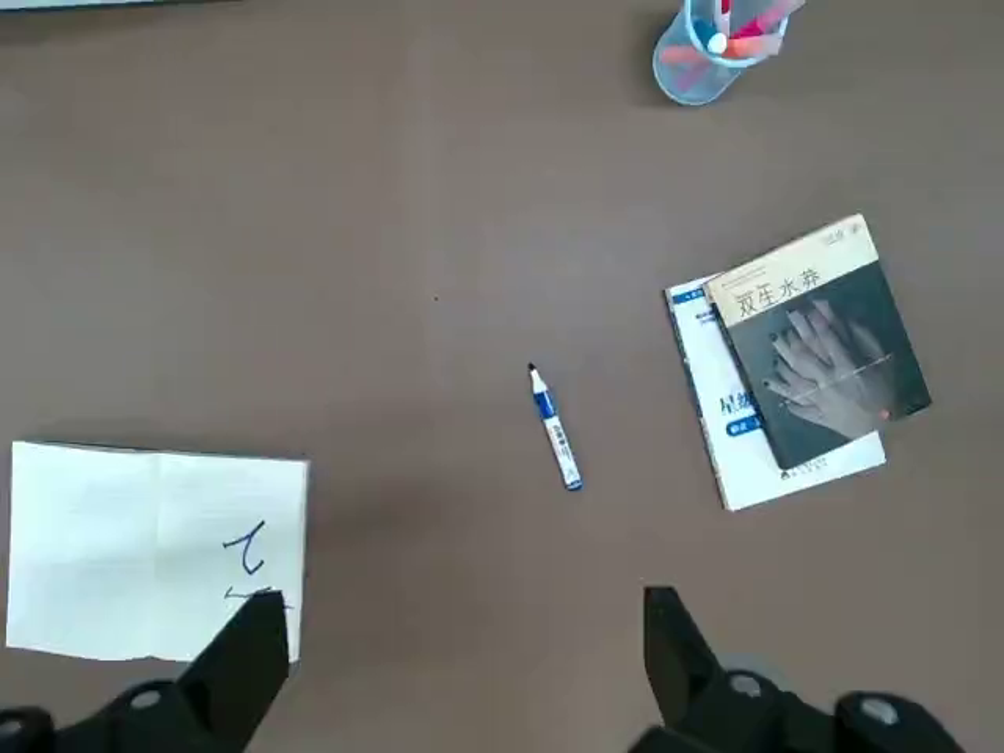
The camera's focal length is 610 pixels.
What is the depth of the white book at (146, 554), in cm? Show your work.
Actual span: about 29.0 cm
Edges: (9, 548), (302, 562)
Apparent span = sqrt((302 - 9)^2 + (562 - 548)^2) = 293 px
Depth = focal length * actual span / apparent span = 610 * 29.0 / 293 = 60.4 cm
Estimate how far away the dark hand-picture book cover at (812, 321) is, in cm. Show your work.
Actual span: about 20.8 cm
Edges: (781, 247), (860, 435)
Apparent span = sqrt((860 - 781)^2 + (435 - 247)^2) = 204 px
Depth = focal length * actual span / apparent span = 610 * 20.8 / 204 = 62.2 cm
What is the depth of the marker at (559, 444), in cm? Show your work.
Actual span: about 13.8 cm
Edges: (531, 363), (575, 490)
Apparent span = sqrt((575 - 531)^2 + (490 - 363)^2) = 134 px
Depth = focal length * actual span / apparent span = 610 * 13.8 / 134 = 62.8 cm
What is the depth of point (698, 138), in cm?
61.1
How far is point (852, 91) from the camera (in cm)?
61.4
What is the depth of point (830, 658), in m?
0.648
